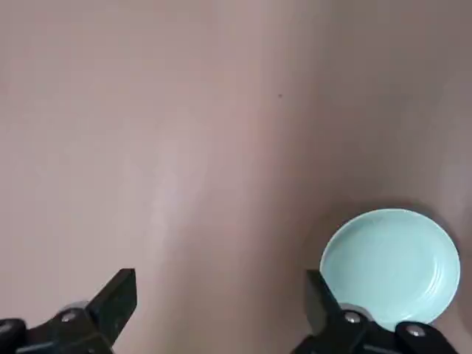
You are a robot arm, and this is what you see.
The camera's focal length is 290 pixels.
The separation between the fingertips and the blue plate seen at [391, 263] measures 386 mm.
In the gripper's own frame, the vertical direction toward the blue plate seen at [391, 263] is down.
